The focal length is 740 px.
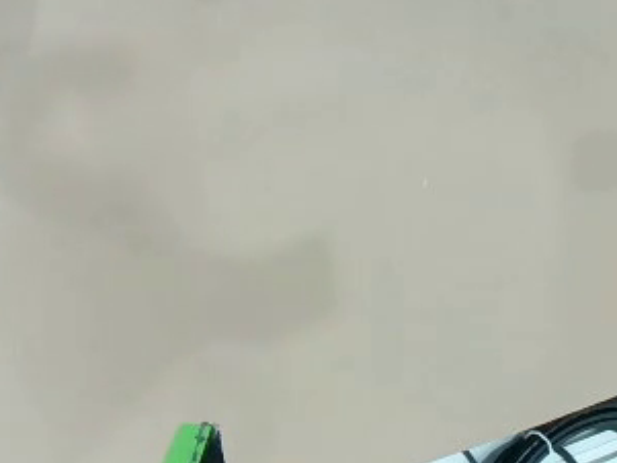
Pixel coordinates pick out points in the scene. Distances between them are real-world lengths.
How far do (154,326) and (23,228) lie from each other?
72mm

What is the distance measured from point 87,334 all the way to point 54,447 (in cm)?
6.1

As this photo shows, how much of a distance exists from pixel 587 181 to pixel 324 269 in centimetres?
13.3

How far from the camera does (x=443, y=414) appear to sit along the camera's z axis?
1.159ft

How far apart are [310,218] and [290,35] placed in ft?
0.258

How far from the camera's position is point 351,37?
30.7 centimetres

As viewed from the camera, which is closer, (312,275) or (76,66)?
(76,66)

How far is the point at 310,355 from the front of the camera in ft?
1.102

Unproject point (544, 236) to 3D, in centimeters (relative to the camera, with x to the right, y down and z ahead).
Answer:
(11.2, 0.2, 34.0)

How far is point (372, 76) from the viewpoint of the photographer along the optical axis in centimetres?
31.2

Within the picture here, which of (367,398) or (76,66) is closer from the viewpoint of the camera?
(76,66)

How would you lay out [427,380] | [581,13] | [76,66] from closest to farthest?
[76,66], [581,13], [427,380]

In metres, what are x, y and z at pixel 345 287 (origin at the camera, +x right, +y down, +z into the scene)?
(0.016, 0.025, 0.331)

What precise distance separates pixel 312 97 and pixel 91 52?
95 millimetres

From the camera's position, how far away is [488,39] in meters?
0.315

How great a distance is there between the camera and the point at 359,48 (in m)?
0.308

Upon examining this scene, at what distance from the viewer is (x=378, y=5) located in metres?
0.305

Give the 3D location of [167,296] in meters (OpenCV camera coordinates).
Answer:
(-0.062, 0.028, 0.320)

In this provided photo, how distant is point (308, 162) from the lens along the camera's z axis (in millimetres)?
317

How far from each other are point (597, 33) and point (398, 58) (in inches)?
3.89

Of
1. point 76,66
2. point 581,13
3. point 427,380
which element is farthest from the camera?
point 427,380

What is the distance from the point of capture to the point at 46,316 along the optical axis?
0.315 m
